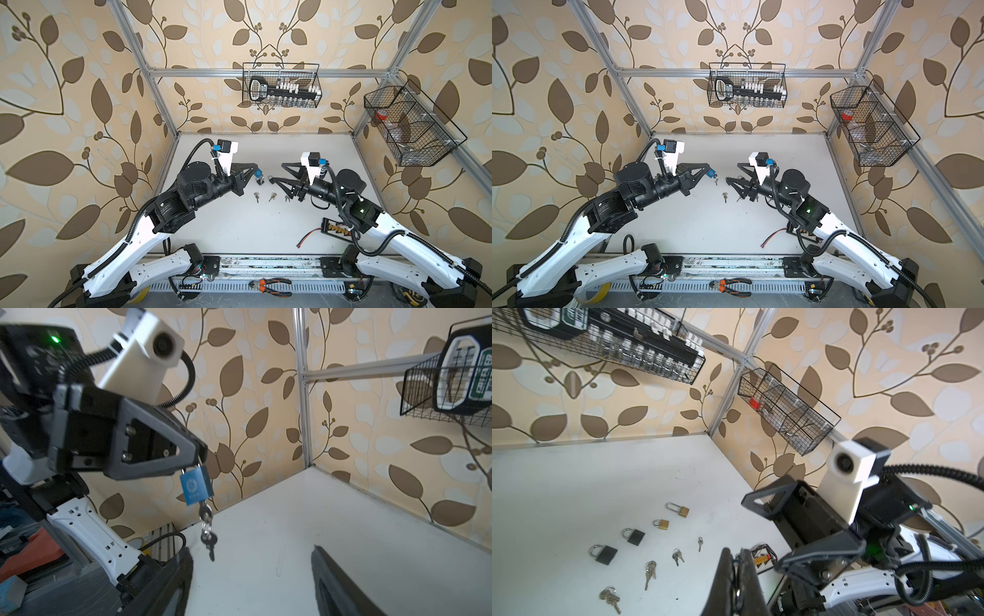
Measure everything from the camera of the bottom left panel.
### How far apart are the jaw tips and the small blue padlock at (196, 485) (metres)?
0.066 metres.

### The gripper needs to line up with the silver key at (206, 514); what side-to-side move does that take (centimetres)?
3.5 centimetres to the left.

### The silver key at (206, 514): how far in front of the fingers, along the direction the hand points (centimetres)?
4.0 centimetres.

